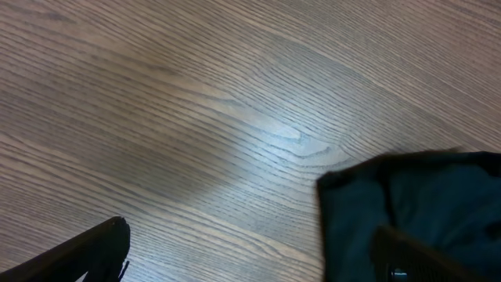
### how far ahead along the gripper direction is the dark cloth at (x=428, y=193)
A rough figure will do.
18 cm

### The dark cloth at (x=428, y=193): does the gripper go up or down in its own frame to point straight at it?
down

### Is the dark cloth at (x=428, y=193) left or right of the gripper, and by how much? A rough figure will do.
21 cm right

